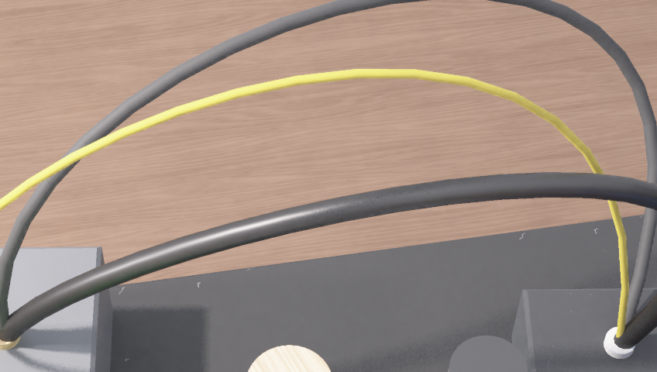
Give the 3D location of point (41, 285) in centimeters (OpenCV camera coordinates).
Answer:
(-13.3, 4.6, 79.4)

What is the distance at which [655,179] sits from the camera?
2.627 feet

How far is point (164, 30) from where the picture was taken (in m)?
1.846

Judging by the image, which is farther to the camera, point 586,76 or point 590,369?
point 586,76

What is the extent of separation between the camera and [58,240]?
1.698 m

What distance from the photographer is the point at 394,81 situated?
1815 millimetres

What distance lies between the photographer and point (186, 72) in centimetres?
68.2

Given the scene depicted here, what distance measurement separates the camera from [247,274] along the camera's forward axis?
878 mm

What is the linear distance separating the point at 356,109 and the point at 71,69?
306mm

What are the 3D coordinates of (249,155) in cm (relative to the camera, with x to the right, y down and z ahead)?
(-8.2, -3.1, 175.9)

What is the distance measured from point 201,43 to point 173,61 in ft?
0.128

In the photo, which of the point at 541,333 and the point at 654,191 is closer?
the point at 654,191

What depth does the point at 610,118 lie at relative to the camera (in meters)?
1.795

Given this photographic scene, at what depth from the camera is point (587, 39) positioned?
1.853 metres

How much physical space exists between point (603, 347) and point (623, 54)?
0.451ft

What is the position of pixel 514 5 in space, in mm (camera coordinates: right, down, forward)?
(203, -197, 1876)

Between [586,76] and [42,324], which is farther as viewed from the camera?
[586,76]

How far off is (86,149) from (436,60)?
4.026 feet

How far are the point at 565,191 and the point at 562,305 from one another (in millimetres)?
147

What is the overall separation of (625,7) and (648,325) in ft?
3.752

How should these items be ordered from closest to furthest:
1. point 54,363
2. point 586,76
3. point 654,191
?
point 654,191
point 54,363
point 586,76

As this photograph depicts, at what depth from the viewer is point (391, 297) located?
2.862 feet

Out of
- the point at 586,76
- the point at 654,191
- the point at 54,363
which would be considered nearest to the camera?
the point at 654,191
